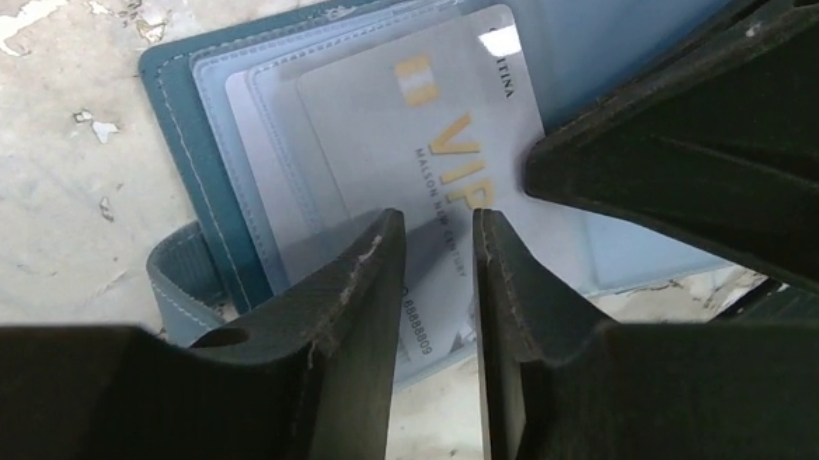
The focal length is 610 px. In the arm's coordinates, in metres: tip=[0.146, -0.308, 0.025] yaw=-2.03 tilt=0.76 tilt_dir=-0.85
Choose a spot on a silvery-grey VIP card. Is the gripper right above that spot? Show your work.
Silvery-grey VIP card: pixel (421, 107)
Spot straight below the gripper: (433, 216)
Error right in the image: about -0.003 m
Error up in the image: about 0.029 m
Image right, in the arm's axes = (cos(yaw), sin(yaw)) = (cos(-2.03), sin(-2.03)) = (-0.443, -0.896)
Image up, in the arm's axes = (-sin(yaw), cos(yaw)) = (0.896, -0.443)
Move = error right * image right + error up * image up = -0.003 * (-0.443, -0.896) + 0.029 * (0.896, -0.443) = (0.027, -0.010) m
New position = tip + move = (0.146, -0.308) + (0.027, -0.010) = (0.173, -0.318) m
Length of the move = sqrt(0.027^2 + (-0.010)^2) = 0.029 m
Lined up (within 0.02 m)? 0.029 >= 0.02, so no
